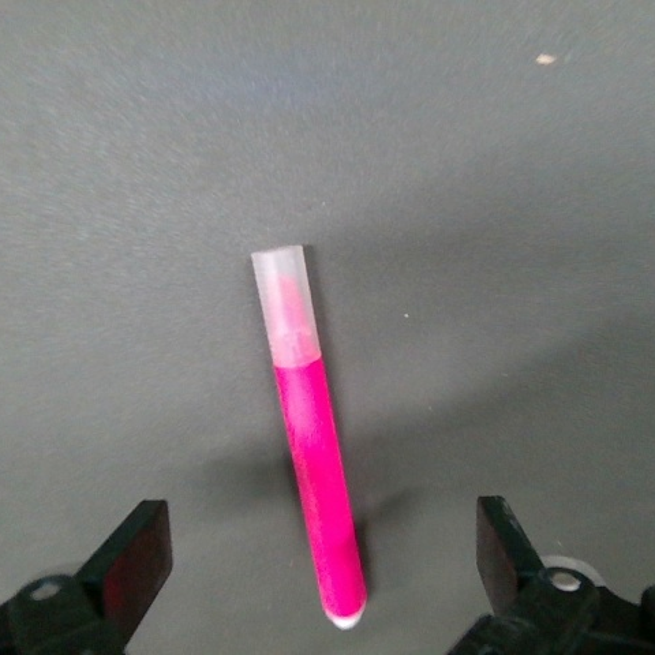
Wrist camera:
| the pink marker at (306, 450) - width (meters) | 0.015 |
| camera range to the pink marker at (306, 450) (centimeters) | 17.0 |
